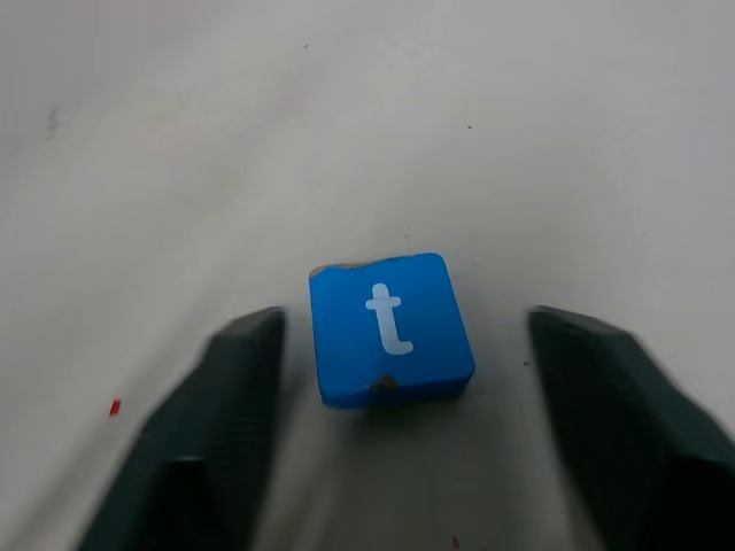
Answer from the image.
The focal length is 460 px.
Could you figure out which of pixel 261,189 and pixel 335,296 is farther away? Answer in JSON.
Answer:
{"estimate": "pixel 261,189"}
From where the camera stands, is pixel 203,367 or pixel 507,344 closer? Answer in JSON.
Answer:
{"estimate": "pixel 203,367"}
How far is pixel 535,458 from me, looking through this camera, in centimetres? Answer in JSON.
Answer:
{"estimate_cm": 8.5}
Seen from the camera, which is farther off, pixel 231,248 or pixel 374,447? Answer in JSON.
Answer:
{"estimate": "pixel 231,248"}
